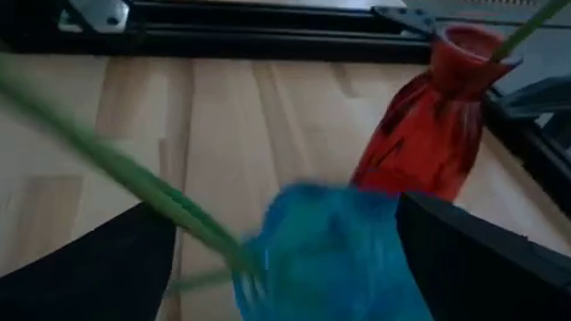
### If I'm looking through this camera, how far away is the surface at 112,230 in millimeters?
78

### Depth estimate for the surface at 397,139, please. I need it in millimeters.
193

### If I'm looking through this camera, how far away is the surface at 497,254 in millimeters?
73

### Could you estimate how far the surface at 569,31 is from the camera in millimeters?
2743

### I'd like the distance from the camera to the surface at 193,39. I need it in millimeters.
315

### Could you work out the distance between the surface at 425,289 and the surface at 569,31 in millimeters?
3356

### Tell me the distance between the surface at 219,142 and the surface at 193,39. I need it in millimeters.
111

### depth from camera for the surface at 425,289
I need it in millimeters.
98

